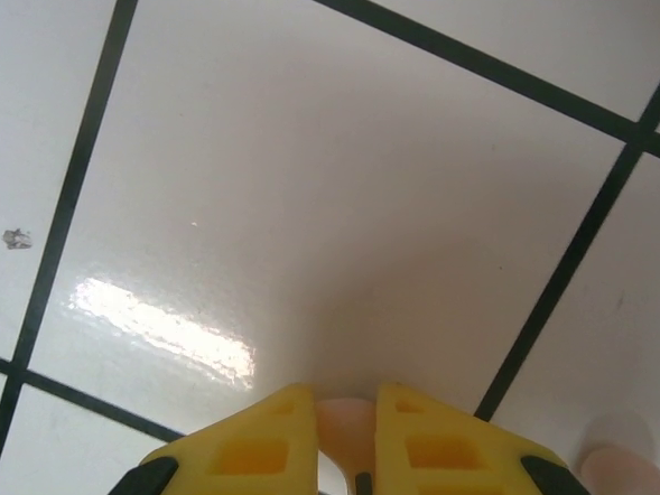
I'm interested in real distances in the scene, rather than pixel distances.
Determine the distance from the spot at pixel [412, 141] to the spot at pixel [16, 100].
~3.1 inches
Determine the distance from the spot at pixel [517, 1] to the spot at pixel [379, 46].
~1.0 inches
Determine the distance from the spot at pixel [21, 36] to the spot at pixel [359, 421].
~4.0 inches
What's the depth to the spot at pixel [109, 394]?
~4.0 inches
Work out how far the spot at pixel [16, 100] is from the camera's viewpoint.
~3.5 inches
